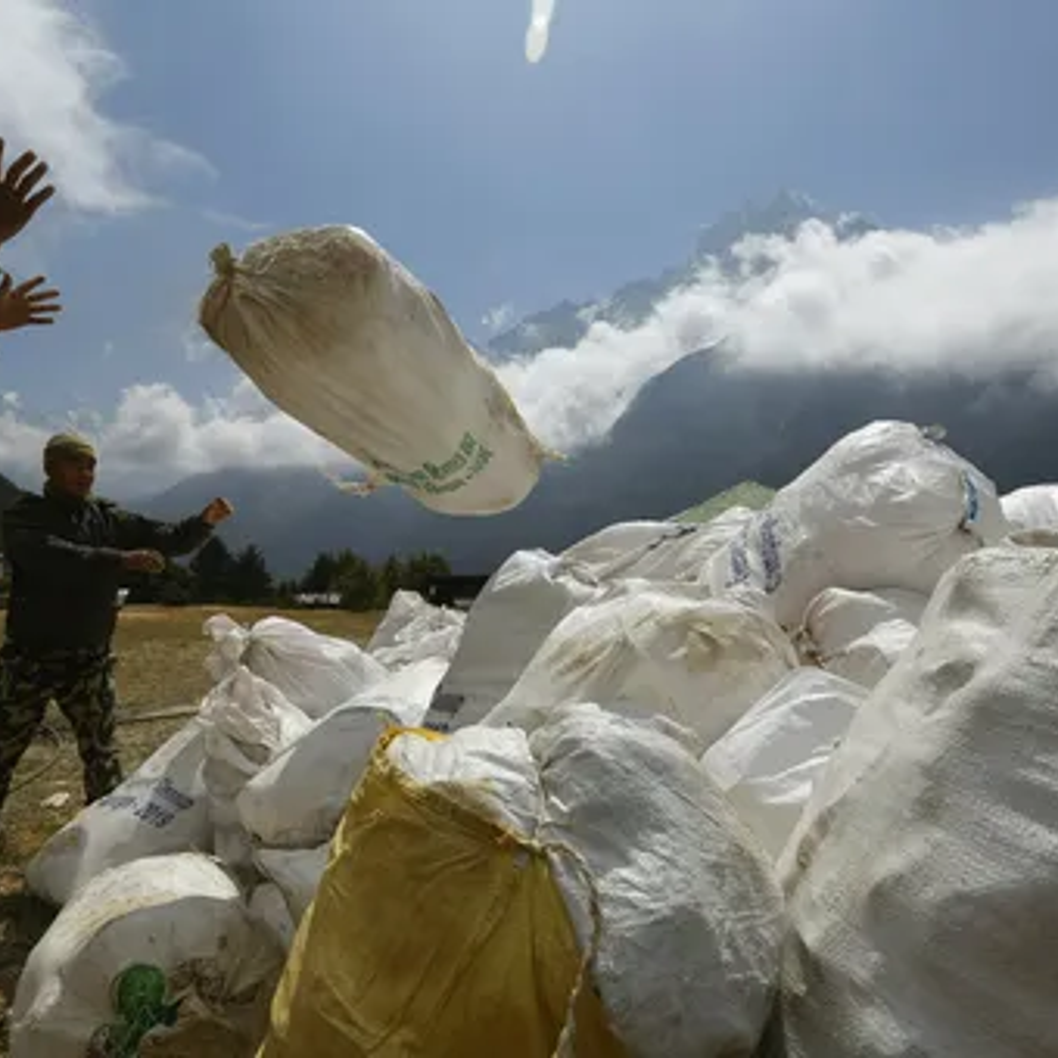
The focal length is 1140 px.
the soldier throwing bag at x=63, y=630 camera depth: 3.88 meters.
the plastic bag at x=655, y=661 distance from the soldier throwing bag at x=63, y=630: 2.35 meters.
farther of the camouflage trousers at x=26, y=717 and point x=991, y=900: The camouflage trousers at x=26, y=717.
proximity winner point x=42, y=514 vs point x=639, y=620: Point x=639, y=620.
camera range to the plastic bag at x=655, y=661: 2.29 meters.
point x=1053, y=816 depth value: 1.43 meters.
